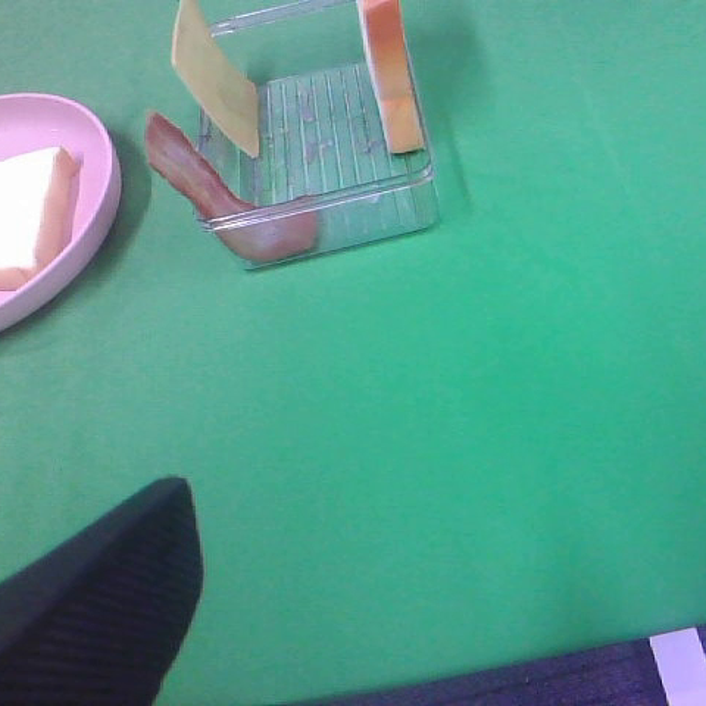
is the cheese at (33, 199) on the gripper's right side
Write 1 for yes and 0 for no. 0
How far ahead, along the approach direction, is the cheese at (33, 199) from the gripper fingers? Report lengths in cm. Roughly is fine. Estimated 36 cm.
